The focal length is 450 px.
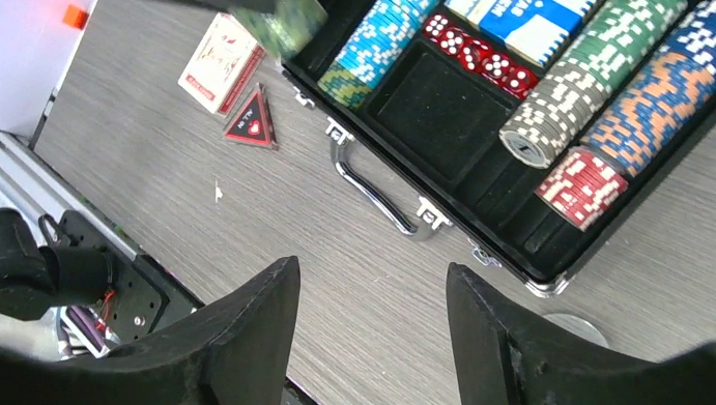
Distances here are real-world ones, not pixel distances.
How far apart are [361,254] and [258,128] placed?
159 millimetres

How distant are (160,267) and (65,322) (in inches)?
6.12

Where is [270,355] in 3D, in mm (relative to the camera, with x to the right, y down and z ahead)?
(-22, 39, 113)

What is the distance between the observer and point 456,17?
0.338 meters

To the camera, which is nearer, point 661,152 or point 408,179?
point 661,152

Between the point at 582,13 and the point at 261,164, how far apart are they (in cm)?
29.3

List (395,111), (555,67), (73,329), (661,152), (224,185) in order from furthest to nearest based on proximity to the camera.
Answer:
1. (73,329)
2. (224,185)
3. (395,111)
4. (555,67)
5. (661,152)

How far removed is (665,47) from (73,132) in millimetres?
628

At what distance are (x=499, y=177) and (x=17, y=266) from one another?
407mm

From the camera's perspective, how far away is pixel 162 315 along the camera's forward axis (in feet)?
1.512

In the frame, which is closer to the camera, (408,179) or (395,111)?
(408,179)

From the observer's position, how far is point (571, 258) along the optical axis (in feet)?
0.902

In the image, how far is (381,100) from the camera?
1.197 feet

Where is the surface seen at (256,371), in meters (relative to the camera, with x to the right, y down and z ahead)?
(-0.022, 0.037, 0.099)

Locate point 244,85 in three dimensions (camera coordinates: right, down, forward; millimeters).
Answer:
(-112, -116, 453)

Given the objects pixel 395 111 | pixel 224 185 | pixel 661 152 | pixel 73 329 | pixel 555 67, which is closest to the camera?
pixel 661 152

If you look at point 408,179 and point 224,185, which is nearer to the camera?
point 408,179

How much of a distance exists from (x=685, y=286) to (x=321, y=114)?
1.006 ft

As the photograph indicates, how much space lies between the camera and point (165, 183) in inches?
19.32

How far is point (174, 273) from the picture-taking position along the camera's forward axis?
468mm

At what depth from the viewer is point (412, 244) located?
0.353 metres

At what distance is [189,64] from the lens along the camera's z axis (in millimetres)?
469

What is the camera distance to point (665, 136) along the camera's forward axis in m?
0.251
